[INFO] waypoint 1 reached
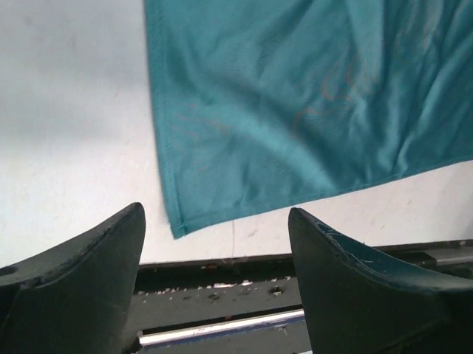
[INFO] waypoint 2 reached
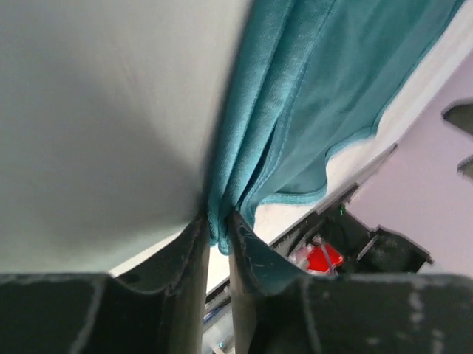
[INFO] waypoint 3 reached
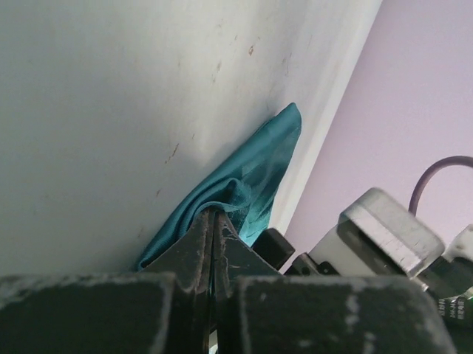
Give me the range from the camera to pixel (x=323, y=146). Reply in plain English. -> Pixel (x=323, y=146) sits about 0.748 m away.
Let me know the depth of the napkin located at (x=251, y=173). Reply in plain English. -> Around 0.180 m.
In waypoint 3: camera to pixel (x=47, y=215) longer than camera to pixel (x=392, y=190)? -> No.
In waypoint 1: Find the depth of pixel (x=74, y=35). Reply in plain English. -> Approximately 0.149 m.
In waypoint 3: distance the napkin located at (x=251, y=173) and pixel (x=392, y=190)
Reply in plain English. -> approx 0.634 m
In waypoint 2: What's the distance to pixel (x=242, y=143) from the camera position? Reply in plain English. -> Close to 0.128 m.
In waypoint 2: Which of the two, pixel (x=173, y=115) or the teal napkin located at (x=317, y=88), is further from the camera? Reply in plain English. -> The teal napkin located at (x=317, y=88) is the farther one.
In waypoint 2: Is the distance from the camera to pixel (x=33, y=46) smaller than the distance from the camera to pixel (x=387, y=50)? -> Yes.
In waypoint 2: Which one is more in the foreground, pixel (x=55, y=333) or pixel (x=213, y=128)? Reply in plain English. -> It looks like pixel (x=55, y=333) is nearer.
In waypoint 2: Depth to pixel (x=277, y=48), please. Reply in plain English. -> 0.101 m.
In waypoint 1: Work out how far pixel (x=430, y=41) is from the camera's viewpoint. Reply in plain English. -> Its depth is about 0.265 m.
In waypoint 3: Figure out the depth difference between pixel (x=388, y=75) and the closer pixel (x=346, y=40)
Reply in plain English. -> Pixel (x=388, y=75) is farther by 0.273 m.
